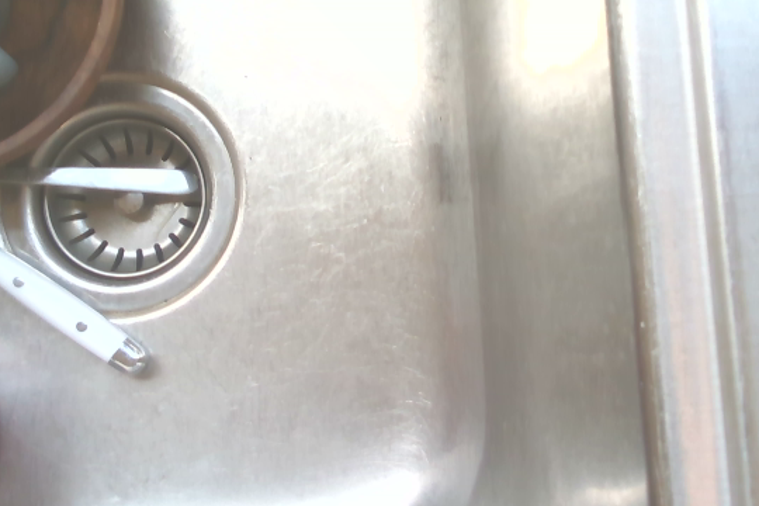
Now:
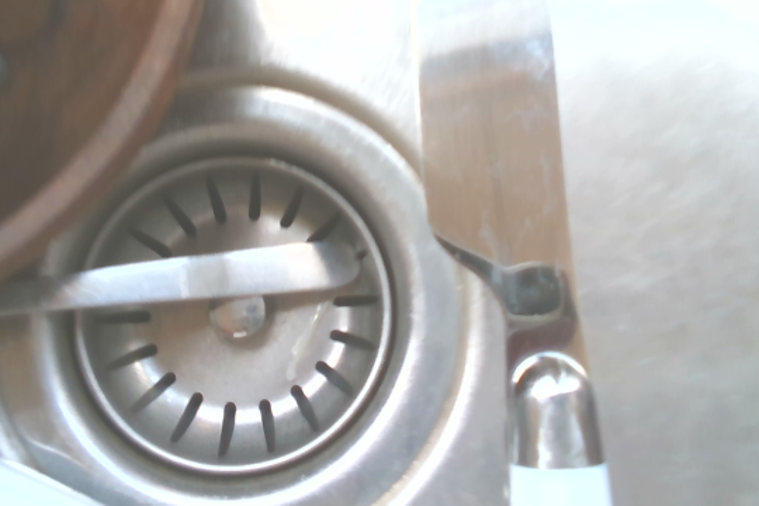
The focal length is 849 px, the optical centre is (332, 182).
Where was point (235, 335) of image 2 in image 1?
[127, 212]
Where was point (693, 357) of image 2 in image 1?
[343, 245]
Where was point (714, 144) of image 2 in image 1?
[372, 142]
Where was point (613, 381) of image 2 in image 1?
[302, 252]
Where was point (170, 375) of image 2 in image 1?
[92, 230]
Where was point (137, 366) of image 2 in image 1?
[75, 222]
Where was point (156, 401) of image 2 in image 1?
[83, 241]
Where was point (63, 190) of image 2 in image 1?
[37, 126]
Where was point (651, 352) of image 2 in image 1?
[323, 240]
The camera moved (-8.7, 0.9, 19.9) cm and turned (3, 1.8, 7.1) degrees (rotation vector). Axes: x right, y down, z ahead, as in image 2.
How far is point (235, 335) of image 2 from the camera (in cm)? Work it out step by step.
In image 1: (127, 212)
Lens distortion: small
Corrected for the turn = (127, 212) rotated by (-3, -1.8, -7.1) degrees = (106, 284)
Shift in x = 106 − 235 = -129 px
Pixels from centre = 106 − 332 = -226 px
Depth = (focal length × move right − pixels from centre × move ahead) / shift = (849 × (-8.7) − (-226) × 19.9) / (-129) = (-7386.3 − (-4497.4)) / (-129) = -2888.9 / (-129) = 22.4 cm
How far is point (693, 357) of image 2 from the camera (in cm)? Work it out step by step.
In image 1: (343, 245)
Lens distortion: small
Corrected for the turn = (343, 245) rotated by (-3, -1.8, -7.1) degrees = (327, 290)
Shift in x = 327 − 693 = -366 px
Pixels from centre = 327 − 332 = -5 px
Depth = (focal length × move right − pixels from centre × move ahead) / shift = (849 × (-8.7) − (-5) × 19.9) / (-366) = (-7386.3 − (-99.5)) / (-366) = -7286.8 / (-366) = 19.9 cm
